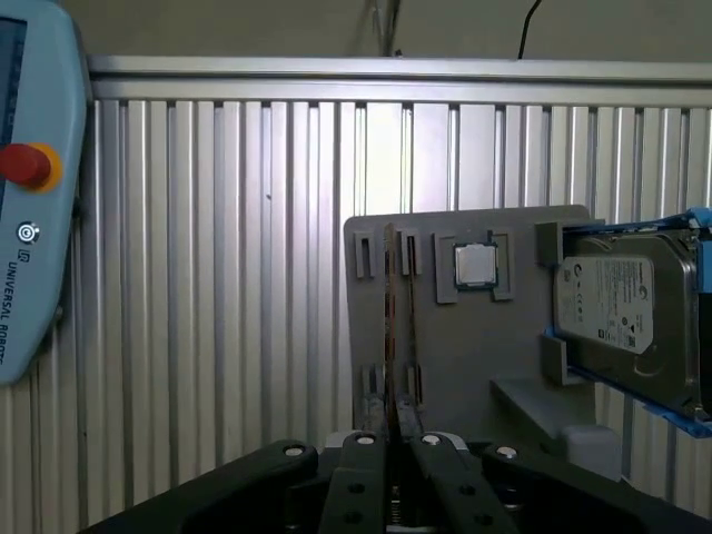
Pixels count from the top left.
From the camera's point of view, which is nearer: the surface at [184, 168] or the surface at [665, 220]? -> the surface at [665, 220]
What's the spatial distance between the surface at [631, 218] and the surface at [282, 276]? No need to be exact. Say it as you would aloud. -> three hundred millimetres
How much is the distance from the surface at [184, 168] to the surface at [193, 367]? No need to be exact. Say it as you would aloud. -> one hundred sixty-seven millimetres
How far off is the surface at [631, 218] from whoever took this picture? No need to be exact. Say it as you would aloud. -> three hundred seventy millimetres
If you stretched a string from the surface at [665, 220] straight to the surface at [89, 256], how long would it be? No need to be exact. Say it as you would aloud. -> four hundred thirteen millimetres
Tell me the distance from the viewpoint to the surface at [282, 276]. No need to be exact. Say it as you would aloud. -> three hundred sixty-nine millimetres
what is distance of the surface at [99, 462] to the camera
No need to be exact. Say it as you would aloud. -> three hundred seventy-three millimetres
